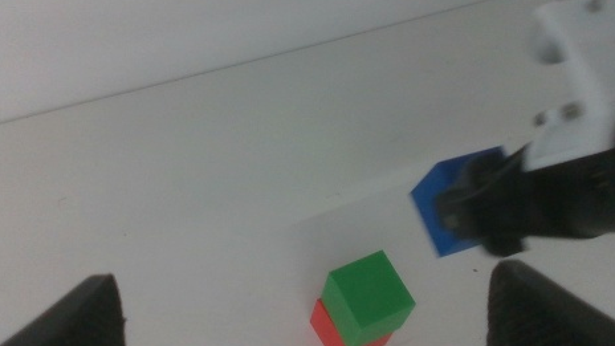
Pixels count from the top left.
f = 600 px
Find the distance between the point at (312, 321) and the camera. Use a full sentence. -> The point at (312, 321) appears at a camera distance of 22.0 inches.
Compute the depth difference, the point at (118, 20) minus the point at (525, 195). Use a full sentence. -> The depth gap between the point at (525, 195) and the farther point at (118, 20) is 12.5 inches.
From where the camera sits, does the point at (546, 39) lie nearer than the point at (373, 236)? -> Yes.
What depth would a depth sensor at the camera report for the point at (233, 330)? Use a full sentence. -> Measured from the camera, the point at (233, 330) is 21.6 inches away.
